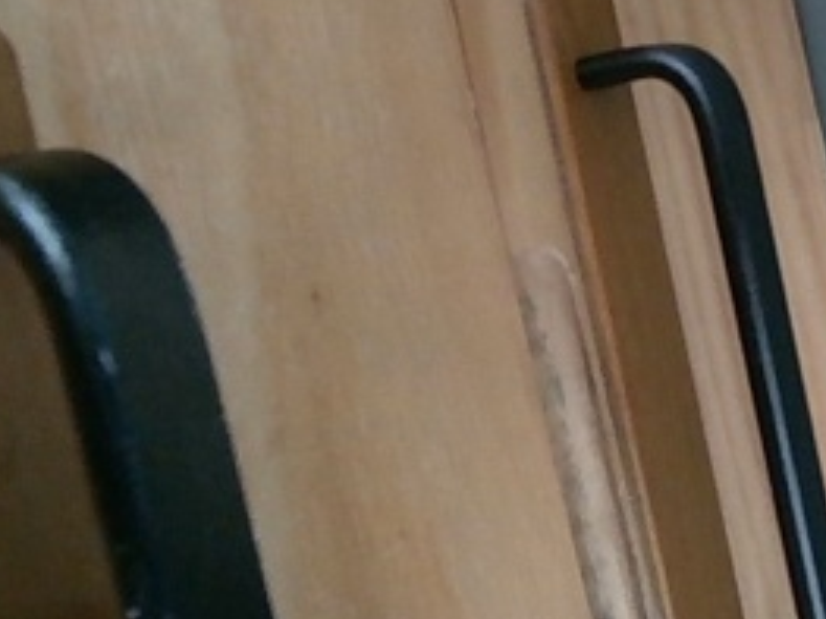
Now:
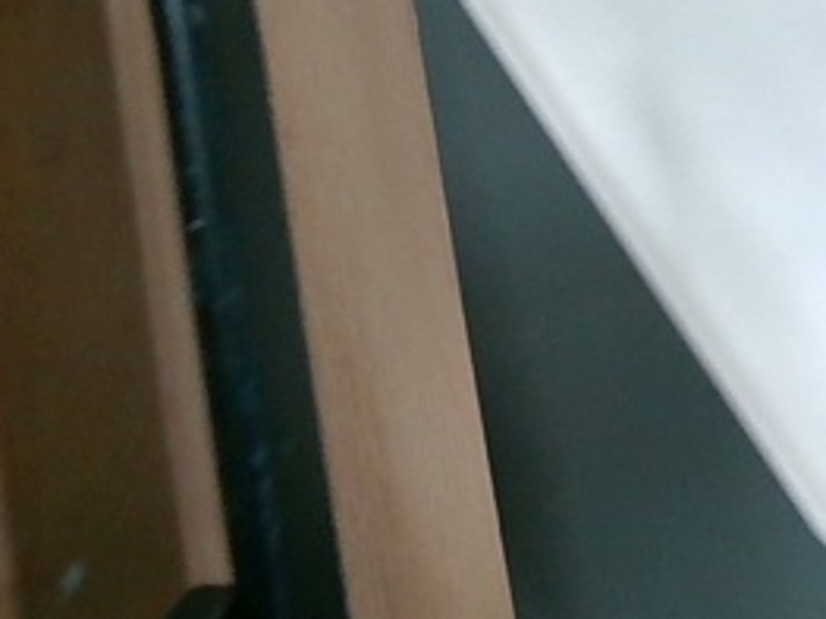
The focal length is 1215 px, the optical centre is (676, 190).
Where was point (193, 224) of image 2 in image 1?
moved
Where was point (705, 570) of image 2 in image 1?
out of view
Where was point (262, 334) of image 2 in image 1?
moved
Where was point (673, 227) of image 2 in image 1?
out of view
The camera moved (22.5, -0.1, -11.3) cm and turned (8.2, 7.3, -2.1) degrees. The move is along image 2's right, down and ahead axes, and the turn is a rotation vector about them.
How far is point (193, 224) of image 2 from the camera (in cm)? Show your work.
Match in image 1: it moved, so can't triangulate
Depth: about 14.0 cm
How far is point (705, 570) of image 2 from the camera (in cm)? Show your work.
Match in image 1: out of view, so can't triangulate
Depth: about 40.9 cm
